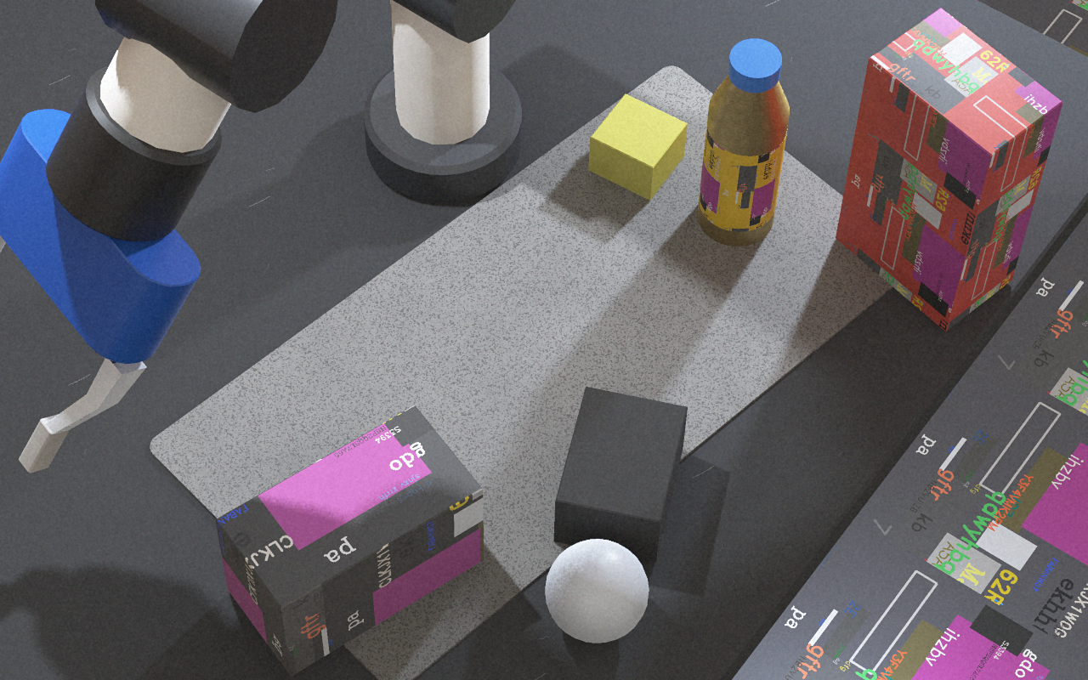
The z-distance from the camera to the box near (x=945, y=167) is 1.40m.
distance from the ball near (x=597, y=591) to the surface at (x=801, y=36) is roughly 0.47m
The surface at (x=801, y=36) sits 1.64m from the camera.
